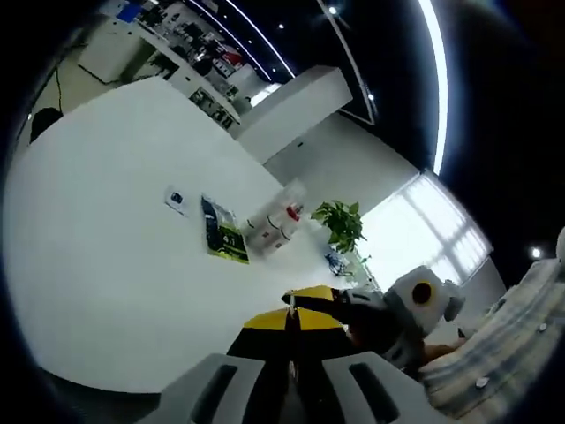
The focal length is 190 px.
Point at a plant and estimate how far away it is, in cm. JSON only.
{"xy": [342, 218], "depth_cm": 116.9}
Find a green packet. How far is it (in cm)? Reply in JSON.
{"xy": [224, 238], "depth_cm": 36.7}
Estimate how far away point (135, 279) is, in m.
0.15
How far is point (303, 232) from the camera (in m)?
1.06
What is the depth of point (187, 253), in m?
0.26
